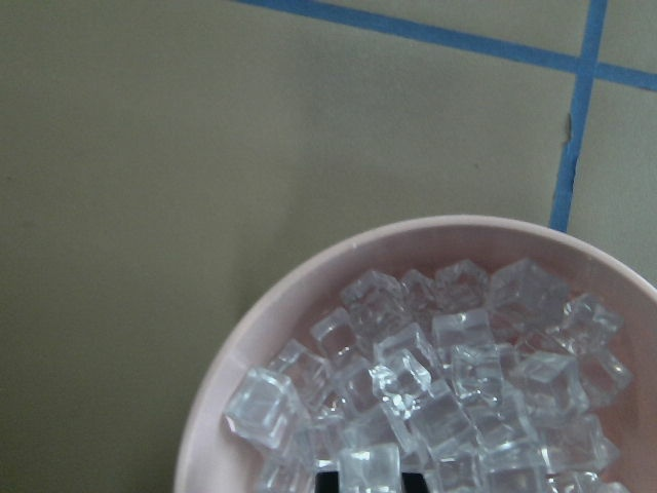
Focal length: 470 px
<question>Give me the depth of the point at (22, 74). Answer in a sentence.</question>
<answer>The camera is 0.270 m from the point at (22, 74).</answer>
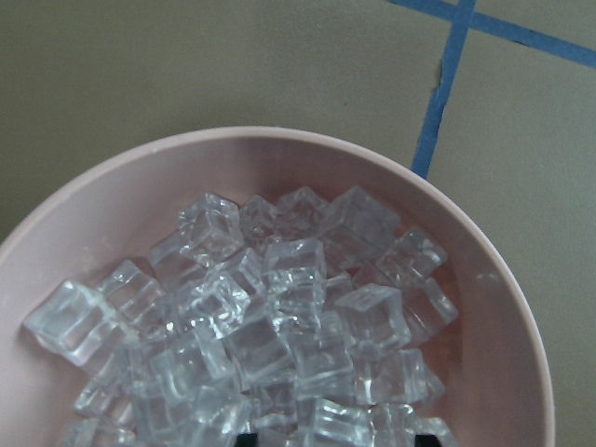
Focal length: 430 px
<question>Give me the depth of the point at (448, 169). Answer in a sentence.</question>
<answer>The camera is 0.243 m from the point at (448, 169).</answer>
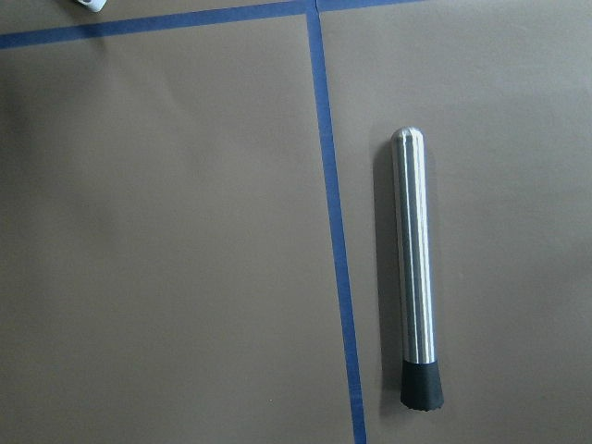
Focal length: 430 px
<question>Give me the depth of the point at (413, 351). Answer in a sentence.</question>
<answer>The camera is 0.326 m from the point at (413, 351).</answer>
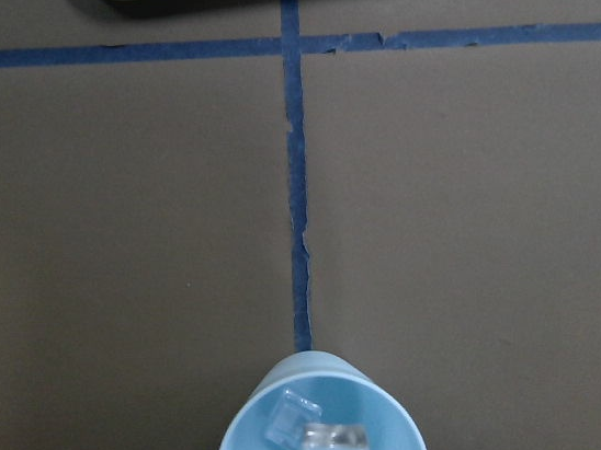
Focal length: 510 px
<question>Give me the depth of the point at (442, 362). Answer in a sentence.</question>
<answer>The camera is 0.268 m from the point at (442, 362).</answer>
